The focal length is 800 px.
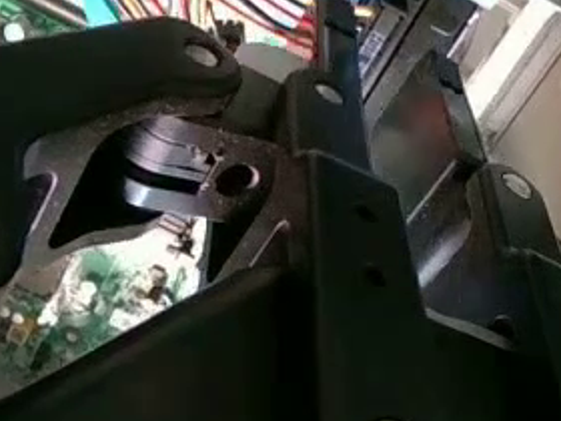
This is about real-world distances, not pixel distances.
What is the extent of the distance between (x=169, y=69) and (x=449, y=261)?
0.050 meters

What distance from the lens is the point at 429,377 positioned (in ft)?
0.243

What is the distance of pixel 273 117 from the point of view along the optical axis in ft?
0.372

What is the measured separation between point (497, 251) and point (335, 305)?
3.8 centimetres

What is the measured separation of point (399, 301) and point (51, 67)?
0.048 m

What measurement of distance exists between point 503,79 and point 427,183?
0.711ft

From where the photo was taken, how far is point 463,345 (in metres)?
0.090

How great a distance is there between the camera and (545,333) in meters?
0.087

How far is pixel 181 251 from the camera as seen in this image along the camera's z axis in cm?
38.4

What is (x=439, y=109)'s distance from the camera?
0.139m

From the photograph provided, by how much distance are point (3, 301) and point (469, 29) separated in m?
0.125

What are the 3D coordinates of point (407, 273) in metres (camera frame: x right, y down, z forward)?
(0.014, 0.007, 0.086)

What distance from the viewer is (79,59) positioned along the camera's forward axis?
0.317ft

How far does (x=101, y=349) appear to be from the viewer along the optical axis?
2.87 inches

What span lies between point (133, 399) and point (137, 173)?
0.143ft

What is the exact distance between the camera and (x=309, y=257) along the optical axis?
0.083 metres

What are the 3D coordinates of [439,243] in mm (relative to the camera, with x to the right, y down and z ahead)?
(25, 5, 123)

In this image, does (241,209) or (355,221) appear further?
(241,209)

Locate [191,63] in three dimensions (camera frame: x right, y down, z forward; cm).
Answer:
(-1.2, -2.0, 10.7)
